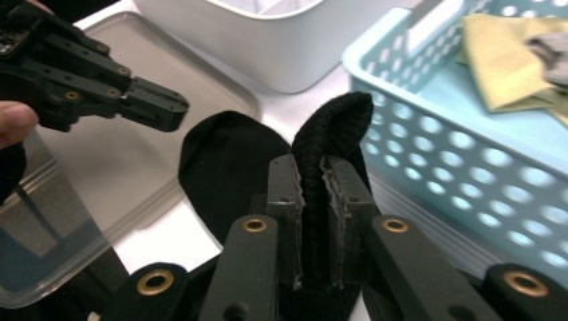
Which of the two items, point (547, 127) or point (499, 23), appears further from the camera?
point (499, 23)

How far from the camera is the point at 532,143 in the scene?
7.74 inches

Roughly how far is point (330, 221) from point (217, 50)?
0.252m

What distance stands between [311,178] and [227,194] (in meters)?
0.127

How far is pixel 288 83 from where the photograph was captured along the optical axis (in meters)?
0.250

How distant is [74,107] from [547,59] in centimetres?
31.7

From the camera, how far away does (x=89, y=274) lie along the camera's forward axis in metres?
0.296

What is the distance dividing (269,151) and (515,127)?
0.177 meters

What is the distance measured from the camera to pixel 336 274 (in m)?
0.077

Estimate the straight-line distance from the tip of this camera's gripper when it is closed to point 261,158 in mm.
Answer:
111

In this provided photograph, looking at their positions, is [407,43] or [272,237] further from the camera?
[407,43]

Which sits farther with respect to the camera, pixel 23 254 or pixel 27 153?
pixel 27 153

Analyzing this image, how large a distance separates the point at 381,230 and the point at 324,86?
8.47 inches

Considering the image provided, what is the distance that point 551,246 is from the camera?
134mm

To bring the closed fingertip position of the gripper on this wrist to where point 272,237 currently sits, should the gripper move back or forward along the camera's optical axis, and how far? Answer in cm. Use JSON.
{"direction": "back", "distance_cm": 4.9}

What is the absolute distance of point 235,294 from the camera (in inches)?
1.91

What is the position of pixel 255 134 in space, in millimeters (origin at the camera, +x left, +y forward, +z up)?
(22, 230, 20)

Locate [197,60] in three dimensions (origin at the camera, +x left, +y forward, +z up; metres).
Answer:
(0.092, 0.313, 0.107)

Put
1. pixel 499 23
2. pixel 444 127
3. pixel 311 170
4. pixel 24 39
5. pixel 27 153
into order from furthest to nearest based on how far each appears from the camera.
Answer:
1. pixel 27 153
2. pixel 499 23
3. pixel 24 39
4. pixel 444 127
5. pixel 311 170

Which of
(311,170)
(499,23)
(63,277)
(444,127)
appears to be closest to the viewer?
(311,170)

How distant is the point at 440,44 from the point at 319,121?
0.586 ft

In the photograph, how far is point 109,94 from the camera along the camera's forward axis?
178 mm

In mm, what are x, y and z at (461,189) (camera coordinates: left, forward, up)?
(-94, 152, -15)

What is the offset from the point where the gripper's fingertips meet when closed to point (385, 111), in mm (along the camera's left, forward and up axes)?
(-46, 43, 33)

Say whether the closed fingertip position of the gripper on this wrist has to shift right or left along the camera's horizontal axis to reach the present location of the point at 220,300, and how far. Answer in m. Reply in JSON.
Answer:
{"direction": "left", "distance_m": 0.019}

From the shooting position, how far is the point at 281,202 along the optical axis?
0.247ft

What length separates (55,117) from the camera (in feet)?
0.548
